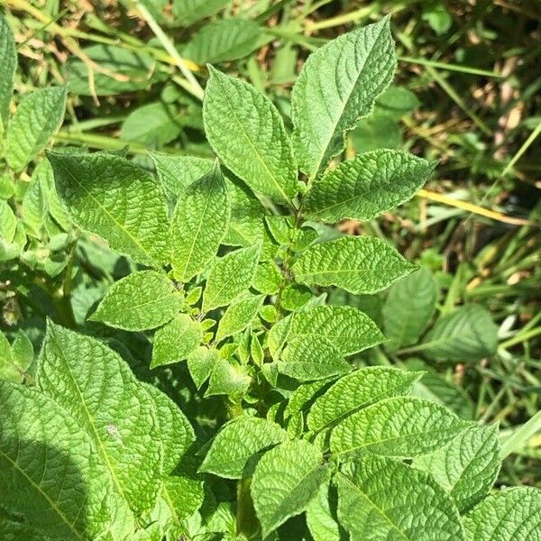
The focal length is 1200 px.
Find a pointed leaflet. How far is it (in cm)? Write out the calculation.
Location: (106, 410)
Endpoints: (50, 324), (157, 495)
Apparent size = sqrt((157 - 50)**2 + (495 - 324)**2) = 202 px
Real size ~ 6.8 cm
Depth = focal length * real size / apparent size = 1200 * 6.8 / 202 = 40.4 cm
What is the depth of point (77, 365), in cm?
40.2
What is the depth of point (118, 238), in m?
0.390
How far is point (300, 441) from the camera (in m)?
0.406
